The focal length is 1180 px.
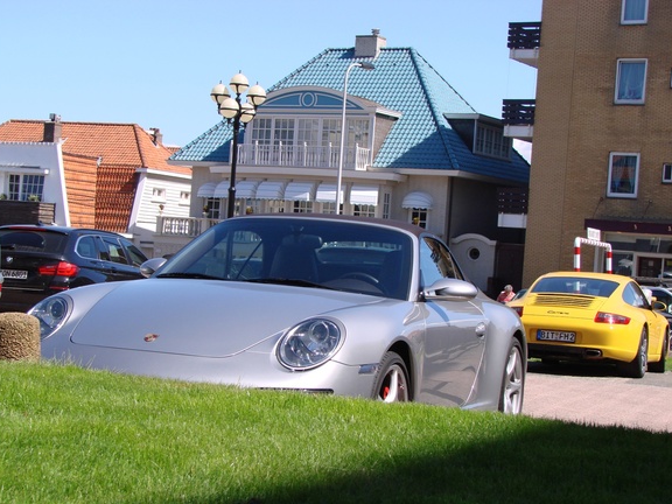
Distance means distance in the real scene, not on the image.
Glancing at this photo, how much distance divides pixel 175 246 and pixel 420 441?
169 ft

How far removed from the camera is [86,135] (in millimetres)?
66986

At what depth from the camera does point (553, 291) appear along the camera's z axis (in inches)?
697

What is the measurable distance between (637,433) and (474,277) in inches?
1699

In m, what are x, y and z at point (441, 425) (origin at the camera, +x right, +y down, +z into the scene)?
(0.55, 0.90, 6.10)

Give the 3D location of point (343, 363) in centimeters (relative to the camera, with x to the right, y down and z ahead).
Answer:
(4, 63, 670)

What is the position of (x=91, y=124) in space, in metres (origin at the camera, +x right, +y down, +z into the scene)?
(-14.04, -7.34, 67.67)

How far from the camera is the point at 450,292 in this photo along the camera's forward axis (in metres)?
8.02

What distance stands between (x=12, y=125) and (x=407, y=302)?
63.8m

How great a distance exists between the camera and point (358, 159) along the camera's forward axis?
51.4 metres

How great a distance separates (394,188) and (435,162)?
256 centimetres

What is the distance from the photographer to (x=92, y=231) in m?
19.9

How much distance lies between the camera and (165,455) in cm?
483

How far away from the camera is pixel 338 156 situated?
2036 inches

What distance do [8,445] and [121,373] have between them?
1.91m

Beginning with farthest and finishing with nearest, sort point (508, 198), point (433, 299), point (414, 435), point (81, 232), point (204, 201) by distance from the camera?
point (204, 201) → point (508, 198) → point (81, 232) → point (433, 299) → point (414, 435)

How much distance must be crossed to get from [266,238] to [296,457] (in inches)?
136

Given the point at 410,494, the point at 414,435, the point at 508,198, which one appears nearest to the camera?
the point at 410,494

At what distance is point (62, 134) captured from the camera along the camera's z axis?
67.2 m

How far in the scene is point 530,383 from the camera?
48.9 feet

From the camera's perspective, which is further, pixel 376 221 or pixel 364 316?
pixel 376 221

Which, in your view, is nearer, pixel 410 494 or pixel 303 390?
pixel 410 494

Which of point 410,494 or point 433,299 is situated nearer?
point 410,494
